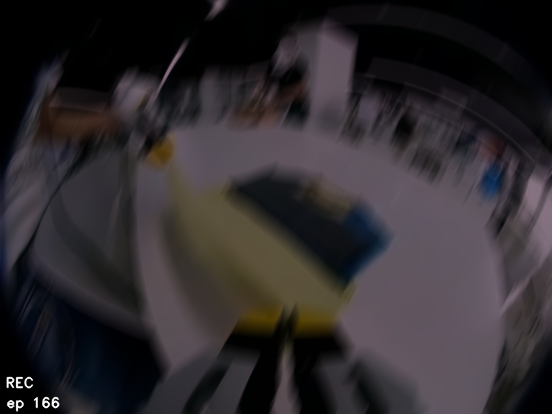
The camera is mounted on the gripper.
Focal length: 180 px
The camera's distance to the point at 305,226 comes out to 0.306 meters.
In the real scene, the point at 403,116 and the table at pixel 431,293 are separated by 2.257 meters, point to point.
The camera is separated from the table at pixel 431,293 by 0.204 meters.
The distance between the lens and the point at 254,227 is 0.295 meters.
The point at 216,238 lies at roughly 0.151 meters from the camera.
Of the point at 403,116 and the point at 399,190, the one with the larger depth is the point at 403,116.
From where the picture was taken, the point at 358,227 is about 0.313 meters away.
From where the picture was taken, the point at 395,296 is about 0.207 meters away.
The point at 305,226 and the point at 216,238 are 0.182 meters apart.
